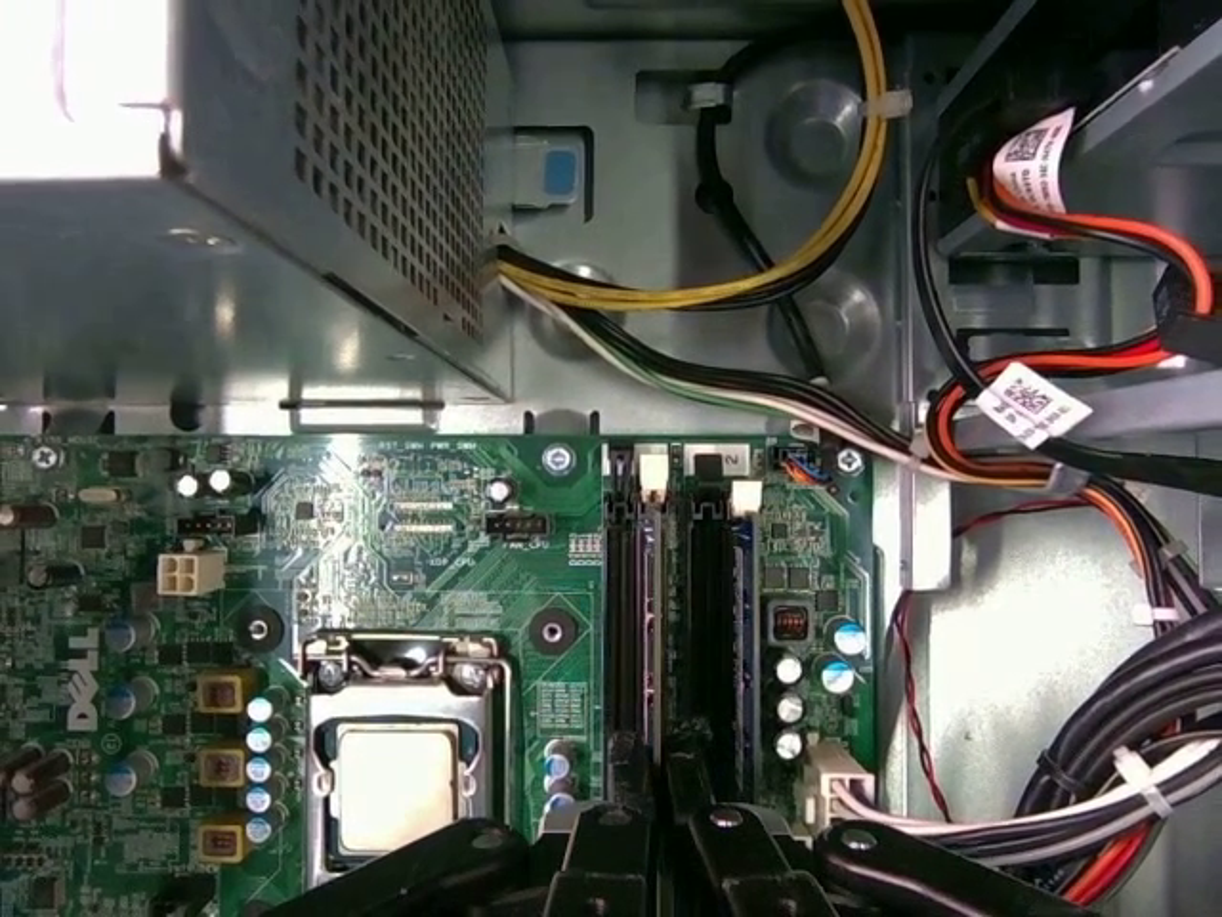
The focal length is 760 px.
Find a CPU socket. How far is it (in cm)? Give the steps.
Pixel: (409, 755)
Edge pixels: (308, 758), (510, 753)
Apparent span = √((510 - 308)² + (758 - 753)²) = 202 px
Real span ≈ 5.0 cm
Distance from the camera = focal length × real span / apparent span = 760 × 5.0 / 202 = 18.8 cm
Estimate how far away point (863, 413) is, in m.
0.196
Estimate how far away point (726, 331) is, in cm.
19.7
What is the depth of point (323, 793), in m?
0.184
